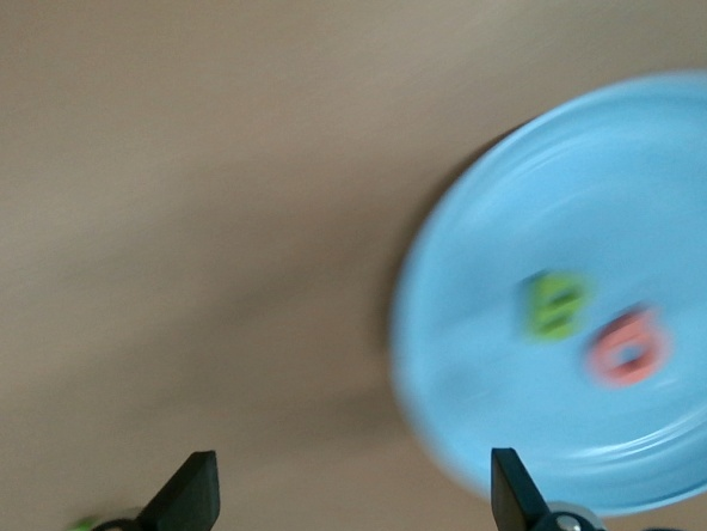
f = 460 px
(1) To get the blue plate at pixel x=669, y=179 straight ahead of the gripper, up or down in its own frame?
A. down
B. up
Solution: B. up
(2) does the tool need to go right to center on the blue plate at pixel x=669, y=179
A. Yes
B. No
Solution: A. Yes
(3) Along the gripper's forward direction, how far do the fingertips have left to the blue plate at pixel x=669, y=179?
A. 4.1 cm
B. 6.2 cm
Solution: A. 4.1 cm
